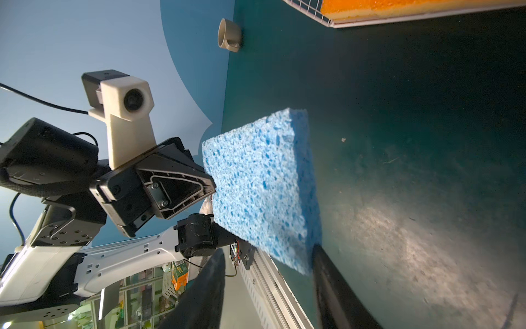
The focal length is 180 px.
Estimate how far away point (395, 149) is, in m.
0.184
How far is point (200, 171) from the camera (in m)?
0.172
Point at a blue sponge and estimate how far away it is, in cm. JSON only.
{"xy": [256, 159], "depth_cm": 11.4}
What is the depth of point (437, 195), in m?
0.156
